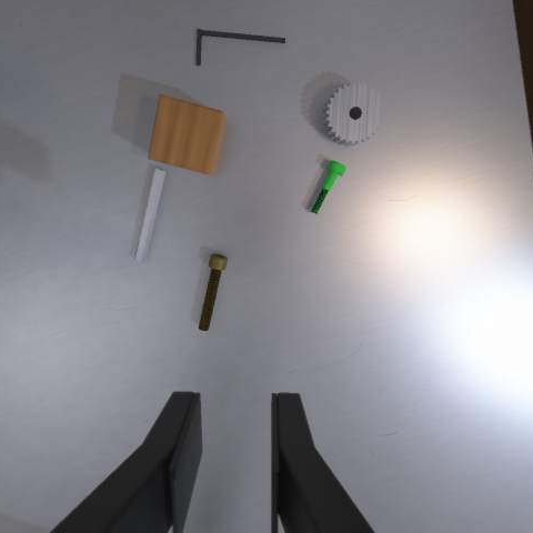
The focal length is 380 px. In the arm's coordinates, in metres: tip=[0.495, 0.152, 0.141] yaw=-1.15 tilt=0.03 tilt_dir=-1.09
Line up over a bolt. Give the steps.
Bolt: at (212, 289)
Going straight down, the gripper lands at: (249, 284)
Offset right in the picture ≈ -0.025 m
Offset up in the picture ≈ 0.000 m
Picture right, in the arm's axes = (cos(yaw), sin(yaw)) = (cos(-1.15), sin(-1.15)) = (0.408, -0.913)
Picture up, in the arm's axes = (-sin(yaw), cos(yaw)) = (0.913, 0.408)
Move = offset right · picture right + offset up · picture up = -0.025 · (0.408, -0.913) + 0.000 · (0.913, 0.408) = (-0.010, 0.023) m
Target = tip + move = (0.495, 0.152) + (-0.010, 0.023) = (0.485, 0.175) m
Distance to move = √((-0.010)² + 0.023²) = 0.025 m
Lined up already (within 0.02 m)? 0.025 ≥ 0.02, so no
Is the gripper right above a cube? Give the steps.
Cube: at (187, 136)
Going straight down, the gripper lands at: (249, 284)
Offset right in the picture ≈ -0.034 m
Offset up in the picture ≈ 0.097 m
Picture right, in the arm's axes = (cos(yaw), sin(yaw)) = (cos(-1.15), sin(-1.15)) = (0.408, -0.913)
Picture up, in the arm's axes = (-sin(yaw), cos(yaw)) = (0.913, 0.408)
Move = offset right · picture right + offset up · picture up = -0.034 · (0.408, -0.913) + 0.097 · (0.913, 0.408) = (0.075, 0.071) m
Target = tip + move = (0.495, 0.152) + (0.075, 0.071) = (0.570, 0.223) m
Distance to move = √(0.075² + 0.071²) = 0.103 m
Lined up (within 0.02 m)? 0.103 ≥ 0.02, so no
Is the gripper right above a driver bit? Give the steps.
Driver bit: at (149, 214)
Going straight down, the gripper lands at: (249, 284)
Offset right in the picture ≈ -0.066 m
Offset up in the picture ≈ 0.050 m
Picture right, in the arm's axes = (cos(yaw), sin(yaw)) = (cos(-1.15), sin(-1.15)) = (0.408, -0.913)
Picture up, in the arm's axes = (-sin(yaw), cos(yaw)) = (0.913, 0.408)
Move = offset right · picture right + offset up · picture up = -0.066 · (0.408, -0.913) + 0.050 · (0.913, 0.408) = (0.019, 0.081) m
Target = tip + move = (0.495, 0.152) + (0.019, 0.081) = (0.514, 0.233) m
Distance to move = √(0.019² + 0.081²) = 0.083 m
Lined up (within 0.02 m)? 0.083 ≥ 0.02, so no
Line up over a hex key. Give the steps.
Hex key: at (231, 36)
Going straight down, the gripper lands at: (249, 284)
Offset right in the picture ≈ -0.011 m
Offset up in the picture ≈ 0.159 m
Picture right, in the arm's axes = (cos(yaw), sin(yaw)) = (cos(-1.15), sin(-1.15)) = (0.408, -0.913)
Picture up, in the arm's axes = (-sin(yaw), cos(yaw)) = (0.913, 0.408)
Move = offset right · picture right + offset up · picture up = -0.011 · (0.408, -0.913) + 0.159 · (0.913, 0.408) = (0.141, 0.075) m
Target = tip + move = (0.495, 0.152) + (0.141, 0.075) = (0.636, 0.227) m
Distance to move = √(0.141² + 0.075²) = 0.160 m
Lined up already (within 0.02 m)? 0.160 ≥ 0.02, so no
